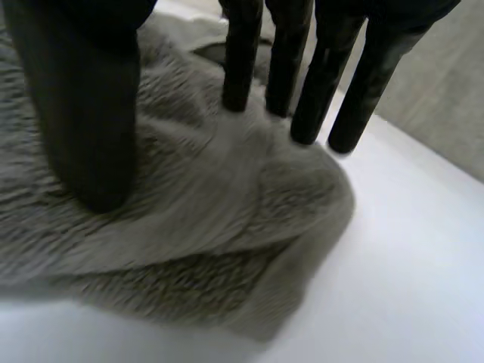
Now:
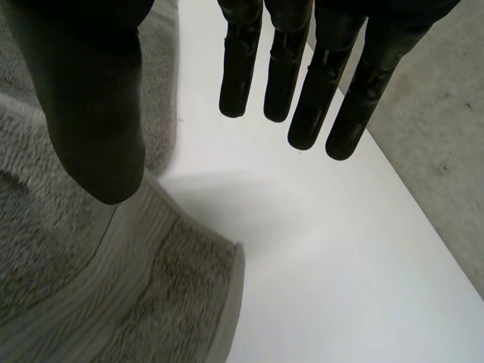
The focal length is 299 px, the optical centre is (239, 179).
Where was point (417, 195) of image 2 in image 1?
out of view
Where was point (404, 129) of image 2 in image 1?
[481, 133]
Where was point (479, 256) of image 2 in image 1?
out of view
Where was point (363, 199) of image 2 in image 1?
out of view
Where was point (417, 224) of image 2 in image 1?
out of view
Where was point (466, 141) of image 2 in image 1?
out of view
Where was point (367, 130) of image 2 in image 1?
[426, 148]
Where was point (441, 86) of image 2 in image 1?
out of view
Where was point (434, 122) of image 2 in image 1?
out of view
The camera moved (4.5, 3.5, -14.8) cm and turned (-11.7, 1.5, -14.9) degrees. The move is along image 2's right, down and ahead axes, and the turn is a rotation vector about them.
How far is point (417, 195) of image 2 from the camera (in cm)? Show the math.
Match in image 1: out of view, so can't triangulate
Depth by eye: about 59.5 cm
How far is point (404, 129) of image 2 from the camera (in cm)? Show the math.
Match in image 1: (481, 133)
Lens distortion: small
Without the rotation = (481, 133) rotated by (11.7, -1.5, 14.9) degrees = (487, 135)
Parallax in x = 487 - 404 = 83 px
Pixels from centre = 487 - 239 = 248 px
Depth = (focal length * move right - pixels from centre * move ahead) / parallax = (299 * 4.5 - 248 * (-14.8)) / 83 = (1345.5 - (-3670.4)) / 83 = 5015.9 / 83 = 60.4 cm
